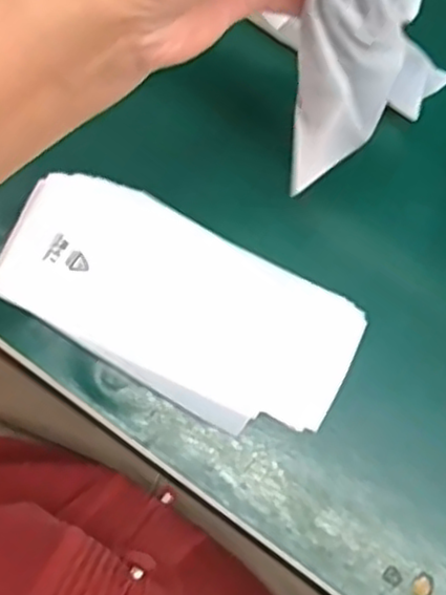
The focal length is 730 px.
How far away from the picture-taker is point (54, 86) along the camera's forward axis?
0.265 m

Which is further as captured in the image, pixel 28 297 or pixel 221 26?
pixel 28 297

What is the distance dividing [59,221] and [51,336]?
0.066m

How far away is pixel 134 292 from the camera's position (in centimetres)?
41.6

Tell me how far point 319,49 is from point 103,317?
194 mm

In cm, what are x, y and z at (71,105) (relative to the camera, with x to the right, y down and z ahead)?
(-5.9, -7.4, 27.9)

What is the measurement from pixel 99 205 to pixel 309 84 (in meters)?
0.153

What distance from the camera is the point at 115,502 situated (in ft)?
1.318

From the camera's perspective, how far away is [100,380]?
1.354ft

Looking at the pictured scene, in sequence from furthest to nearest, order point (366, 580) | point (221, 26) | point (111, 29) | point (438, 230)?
point (438, 230) > point (366, 580) > point (221, 26) > point (111, 29)

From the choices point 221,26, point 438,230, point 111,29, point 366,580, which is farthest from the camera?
point 438,230

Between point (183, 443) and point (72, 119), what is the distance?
195 millimetres

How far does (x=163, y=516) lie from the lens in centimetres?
40.8

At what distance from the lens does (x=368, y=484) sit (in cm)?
40.8

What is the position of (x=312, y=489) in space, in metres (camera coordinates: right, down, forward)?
(0.048, 0.103, 0.404)

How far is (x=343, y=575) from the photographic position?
0.396 m

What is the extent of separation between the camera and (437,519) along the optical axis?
0.401 m

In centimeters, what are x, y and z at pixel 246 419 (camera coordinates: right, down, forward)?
(1.3, 6.6, 40.3)

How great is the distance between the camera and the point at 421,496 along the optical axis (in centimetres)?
40.6

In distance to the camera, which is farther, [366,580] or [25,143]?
[366,580]

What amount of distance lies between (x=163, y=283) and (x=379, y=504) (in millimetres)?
169

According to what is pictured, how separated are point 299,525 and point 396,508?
53 millimetres

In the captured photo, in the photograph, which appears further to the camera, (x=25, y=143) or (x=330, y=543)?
(x=330, y=543)
